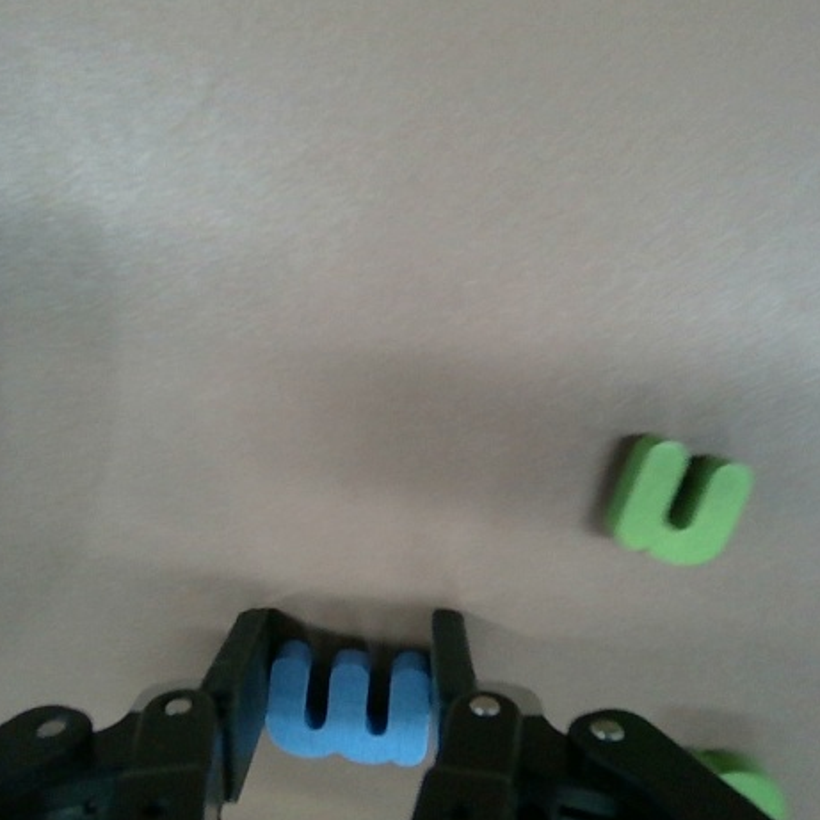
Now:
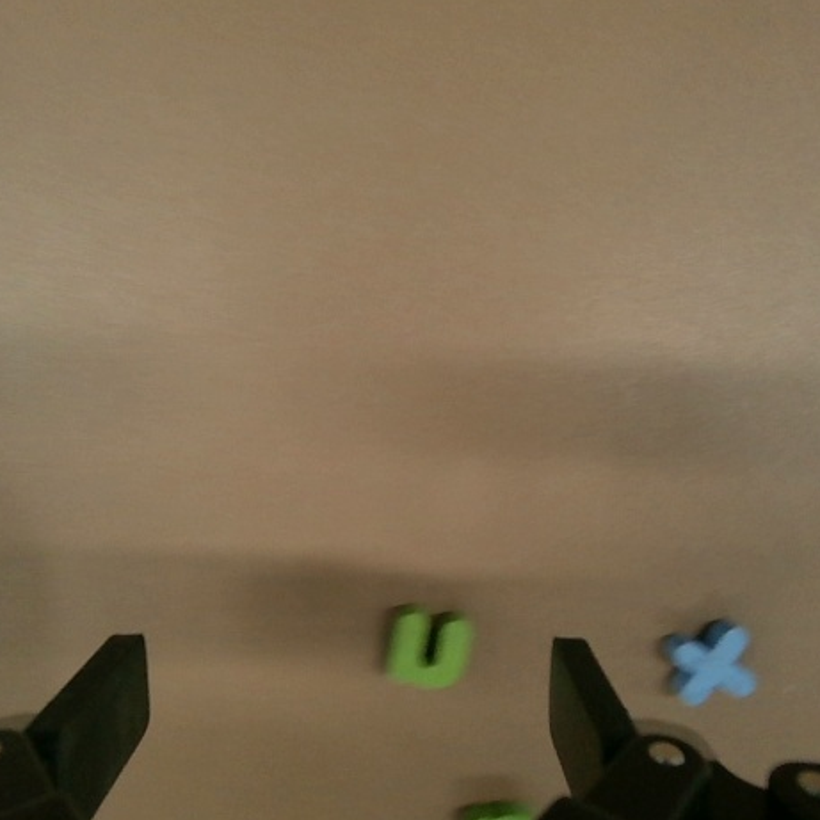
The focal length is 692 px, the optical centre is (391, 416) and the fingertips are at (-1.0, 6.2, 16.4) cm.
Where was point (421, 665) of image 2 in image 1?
[666, 526]
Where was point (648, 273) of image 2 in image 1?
out of view
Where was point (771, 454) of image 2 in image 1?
out of view
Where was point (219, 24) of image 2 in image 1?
out of view
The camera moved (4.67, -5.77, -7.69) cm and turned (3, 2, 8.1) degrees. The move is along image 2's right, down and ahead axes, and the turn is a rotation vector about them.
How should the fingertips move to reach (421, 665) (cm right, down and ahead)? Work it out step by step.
In image 1: (666, 526)
Lens distortion: small
Without the rotation = (666, 526) rotated by (-3, -2, -8.1) degrees = (656, 523)
Parallax in x = 656 − 421 = 235 px
Pixels from centre = 656 − 391 = 265 px
Depth = (focal length × move right − pixels from centre × move ahead) ÷ parallax = (692 × 4.67 − 265 × (-7.69)) ÷ 235 = (3231.64 − (-2037.85)) ÷ 235 = 5269.49 ÷ 235 = 22.4 cm
Right of the camera = (x − centre x) × depth ÷ focal length = (421 − 391) × 22.4 ÷ 692 = 1.0 cm
Down from the camera = (y − centre y) × depth ÷ focal length = (665 − 416) × 22.4 ÷ 692 = 8.1 cm
Offset = (right, down, depth) − fingertips = (1.0, 8.1, 22.4) − (-1.0, 6.2, 16.4) = (2.0, 1.9, 6.0) cm
Would the fingertips close on that exact spot? no
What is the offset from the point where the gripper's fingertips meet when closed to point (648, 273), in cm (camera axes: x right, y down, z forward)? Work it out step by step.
In image 1: out of view, so can't triangulate
Depth ≈ 21.8 cm
Right of the camera = (x − centre x) × depth ÷ focal length = (648 − 391) × 21.8 ÷ 692 = 8.1 cm
Down from the camera = (y − centre y) × depth ÷ focal length = (273 − 416) × 21.8 ÷ 692 = -4.5 cm
Offset = (right, down, depth) − fingertips = (8.1, -4.5, 21.8) − (-1.0, 6.2, 16.4) = (9.1, -10.7, 5.4) cm
Would the fingertips close on that exact spot? no
